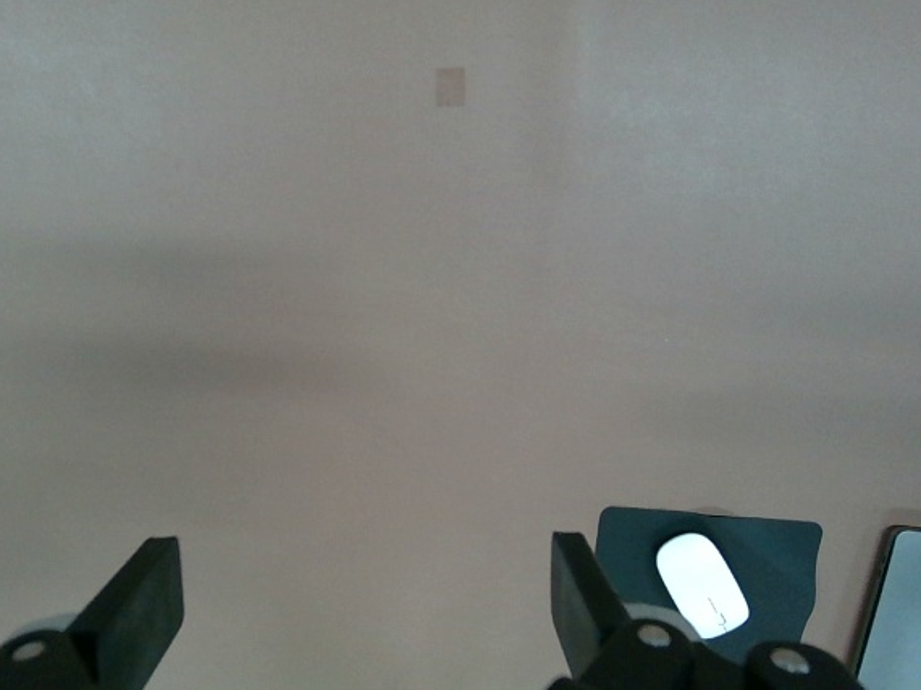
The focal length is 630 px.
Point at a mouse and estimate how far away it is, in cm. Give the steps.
Position in the image: (700, 585)
Opposite edges: (675, 536), (727, 631)
Apparent span = √((727 - 675)² + (631 - 536)²) = 108 px
Actual span ≈ 9.7 cm
Distance from the camera = focal length × actual span / apparent span = 630 × 9.7 / 108 = 56.6 cm
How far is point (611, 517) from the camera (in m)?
0.574
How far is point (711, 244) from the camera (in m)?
0.522
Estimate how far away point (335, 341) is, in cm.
54.9
